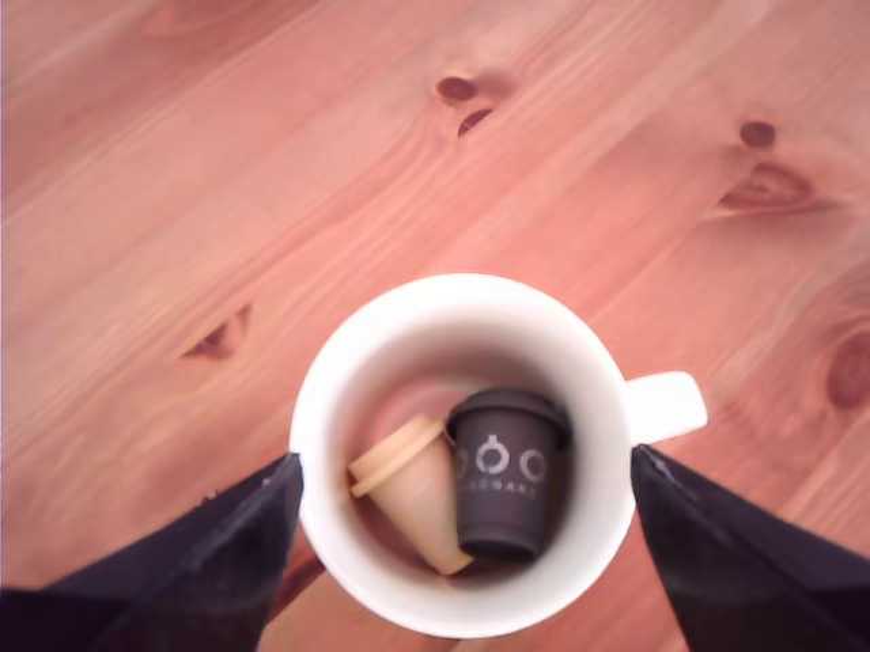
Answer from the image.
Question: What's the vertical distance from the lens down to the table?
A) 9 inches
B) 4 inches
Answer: A

